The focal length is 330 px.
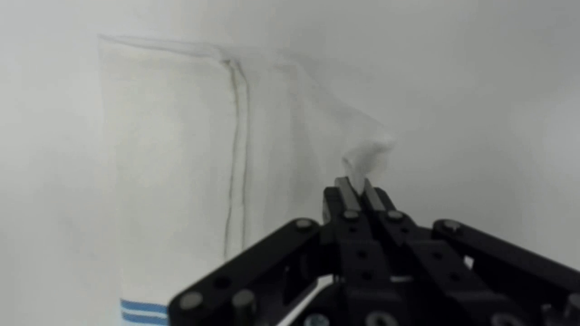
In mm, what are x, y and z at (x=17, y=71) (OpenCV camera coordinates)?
(-251, -84, 307)

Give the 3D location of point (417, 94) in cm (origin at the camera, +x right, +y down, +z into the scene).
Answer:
(7.6, -4.1, 19.8)

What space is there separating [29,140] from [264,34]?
0.273 m

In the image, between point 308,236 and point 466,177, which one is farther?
point 466,177

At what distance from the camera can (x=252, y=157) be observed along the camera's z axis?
0.248 meters

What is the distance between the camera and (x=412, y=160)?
210 mm

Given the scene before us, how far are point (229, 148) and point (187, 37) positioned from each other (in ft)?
0.278

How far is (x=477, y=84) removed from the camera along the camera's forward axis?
186mm

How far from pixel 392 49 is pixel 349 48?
2.5cm

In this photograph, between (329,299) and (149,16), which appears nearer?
(329,299)

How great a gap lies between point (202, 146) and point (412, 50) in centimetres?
16.3

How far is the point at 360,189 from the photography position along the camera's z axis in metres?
0.155

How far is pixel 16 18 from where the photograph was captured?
290 millimetres

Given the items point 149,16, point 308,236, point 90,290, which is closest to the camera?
point 308,236

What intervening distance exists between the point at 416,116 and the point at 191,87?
16.0 cm

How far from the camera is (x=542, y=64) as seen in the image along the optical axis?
17.4cm

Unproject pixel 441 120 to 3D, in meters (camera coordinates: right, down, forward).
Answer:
(0.090, -0.025, 0.198)

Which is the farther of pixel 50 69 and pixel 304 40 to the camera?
pixel 50 69

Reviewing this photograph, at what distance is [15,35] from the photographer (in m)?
0.295

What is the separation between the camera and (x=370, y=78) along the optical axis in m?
0.204

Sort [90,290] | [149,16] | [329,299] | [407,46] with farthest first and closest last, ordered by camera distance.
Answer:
[90,290]
[149,16]
[407,46]
[329,299]

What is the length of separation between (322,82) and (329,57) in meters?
0.016

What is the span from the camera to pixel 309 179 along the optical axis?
0.779ft
